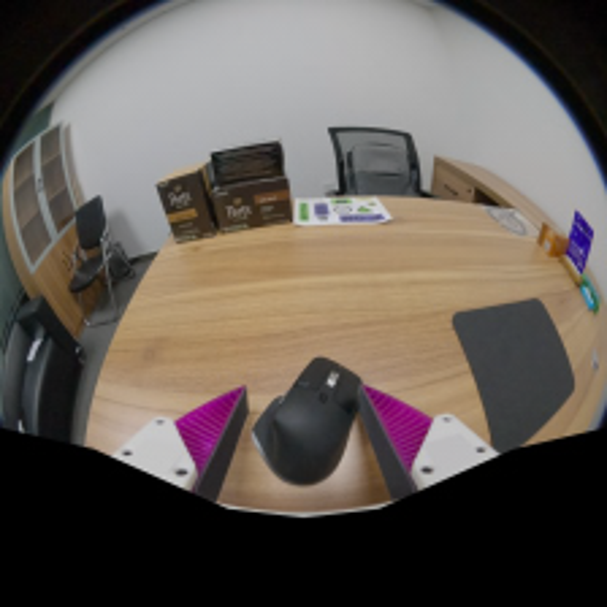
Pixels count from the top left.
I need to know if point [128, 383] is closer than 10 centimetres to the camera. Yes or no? no
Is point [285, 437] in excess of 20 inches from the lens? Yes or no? no
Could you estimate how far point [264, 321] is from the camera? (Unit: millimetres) Maybe 289 millimetres.
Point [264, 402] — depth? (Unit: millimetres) It's roughly 216 millimetres from the lens.
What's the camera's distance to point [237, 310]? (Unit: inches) Approximately 12 inches.
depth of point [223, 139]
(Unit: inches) 49 inches.
